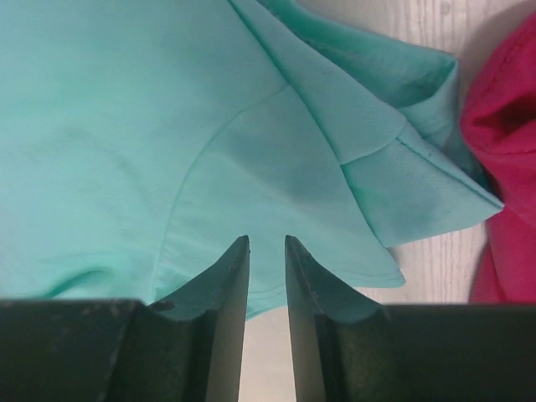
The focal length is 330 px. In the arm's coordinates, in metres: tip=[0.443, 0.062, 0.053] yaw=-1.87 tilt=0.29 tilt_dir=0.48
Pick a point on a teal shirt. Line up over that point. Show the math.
Teal shirt: at (172, 129)
Spot straight below the gripper: (277, 206)
Gap right in the picture ~ -0.051 m
Gap up in the picture ~ 0.040 m
Picture right, in the arm's axes = (cos(yaw), sin(yaw)) = (cos(-1.87), sin(-1.87)) = (-0.295, -0.956)
Picture up, in the arm's axes = (-sin(yaw), cos(yaw)) = (0.956, -0.295)
Move = gap right * picture right + gap up * picture up = -0.051 * (-0.295, -0.956) + 0.040 * (0.956, -0.295) = (0.053, 0.037) m
Goal = tip + move = (0.443, 0.062) + (0.053, 0.037) = (0.496, 0.099) m
Distance to move = sqrt(0.053**2 + 0.037**2) = 0.065 m
Lined up already (within 0.02 m)? 0.065 >= 0.02, so no
